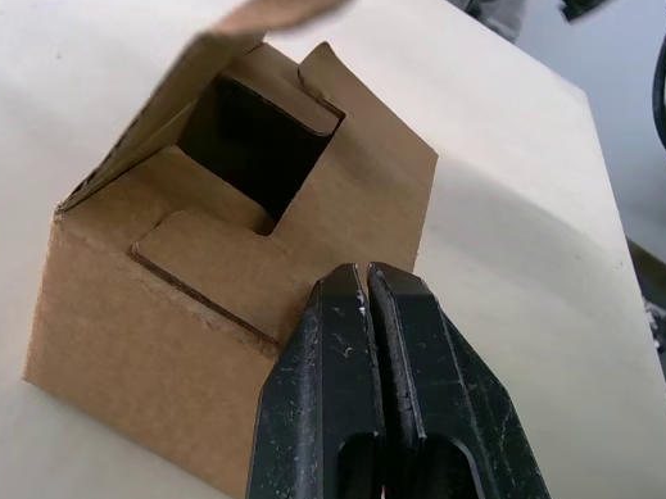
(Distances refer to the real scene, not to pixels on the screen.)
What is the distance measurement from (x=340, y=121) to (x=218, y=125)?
3.5cm

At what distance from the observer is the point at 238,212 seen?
0.335ft

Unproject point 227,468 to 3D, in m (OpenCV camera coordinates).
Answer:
(-0.023, 0.049, 0.111)

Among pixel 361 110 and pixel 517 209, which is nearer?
pixel 361 110

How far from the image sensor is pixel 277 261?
96 millimetres

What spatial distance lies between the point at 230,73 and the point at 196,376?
81mm

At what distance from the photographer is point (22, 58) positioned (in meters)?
0.193

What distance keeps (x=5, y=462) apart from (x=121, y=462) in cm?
2.3

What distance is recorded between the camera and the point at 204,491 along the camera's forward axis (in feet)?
0.382

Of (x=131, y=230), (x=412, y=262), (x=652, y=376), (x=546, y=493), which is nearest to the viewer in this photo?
(x=546, y=493)

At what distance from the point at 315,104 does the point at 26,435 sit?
0.111 meters

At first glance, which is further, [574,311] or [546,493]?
[574,311]

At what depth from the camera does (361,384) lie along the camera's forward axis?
6.2 centimetres

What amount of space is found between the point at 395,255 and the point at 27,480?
9.4cm

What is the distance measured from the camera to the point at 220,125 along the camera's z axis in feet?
0.465

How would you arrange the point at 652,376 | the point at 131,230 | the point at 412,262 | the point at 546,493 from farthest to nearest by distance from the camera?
1. the point at 652,376
2. the point at 412,262
3. the point at 131,230
4. the point at 546,493

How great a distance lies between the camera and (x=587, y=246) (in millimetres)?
326

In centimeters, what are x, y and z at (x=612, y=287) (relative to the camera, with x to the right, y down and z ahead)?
(16.7, 2.3, 30.5)

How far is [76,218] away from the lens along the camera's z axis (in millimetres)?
84

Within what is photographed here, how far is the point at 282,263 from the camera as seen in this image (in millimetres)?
96

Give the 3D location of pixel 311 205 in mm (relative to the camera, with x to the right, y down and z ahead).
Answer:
(-5, -10, 113)

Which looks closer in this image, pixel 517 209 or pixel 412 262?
pixel 412 262
